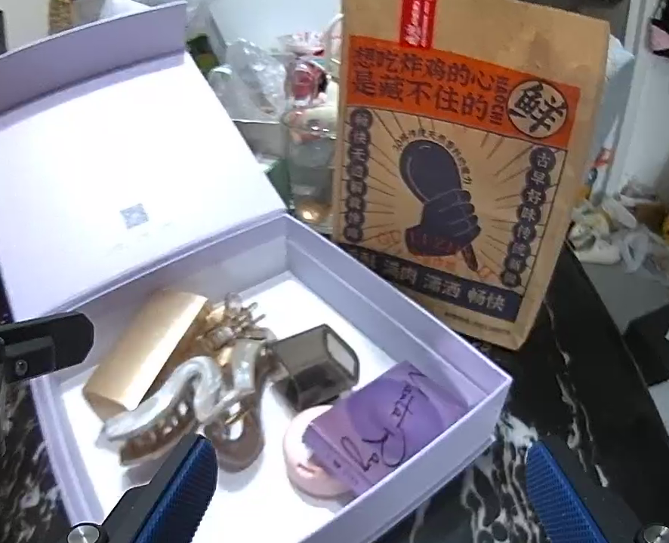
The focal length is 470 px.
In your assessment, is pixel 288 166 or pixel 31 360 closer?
pixel 31 360

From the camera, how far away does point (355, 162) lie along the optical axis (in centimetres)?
29.6

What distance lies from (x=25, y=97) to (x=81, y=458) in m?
0.31

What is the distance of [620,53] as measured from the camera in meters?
0.42

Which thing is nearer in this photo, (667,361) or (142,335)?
(142,335)

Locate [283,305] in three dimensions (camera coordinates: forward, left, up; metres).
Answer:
(0.354, 0.039, -0.026)

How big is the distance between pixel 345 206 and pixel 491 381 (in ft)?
0.50

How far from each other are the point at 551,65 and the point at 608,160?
1843 millimetres

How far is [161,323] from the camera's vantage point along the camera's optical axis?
0.29 m

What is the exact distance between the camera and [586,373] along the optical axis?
29.0 cm

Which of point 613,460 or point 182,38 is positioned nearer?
point 613,460

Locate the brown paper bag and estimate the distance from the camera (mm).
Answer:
(442, 152), 267 mm

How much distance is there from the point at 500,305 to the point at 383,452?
0.14 metres

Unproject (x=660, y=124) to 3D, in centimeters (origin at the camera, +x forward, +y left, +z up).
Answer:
(154.4, -135.1, 66.3)

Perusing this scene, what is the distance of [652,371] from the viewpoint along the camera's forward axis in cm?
107.2

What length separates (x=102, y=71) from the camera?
374 millimetres

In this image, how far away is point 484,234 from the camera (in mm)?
276

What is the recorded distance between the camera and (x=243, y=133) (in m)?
0.40
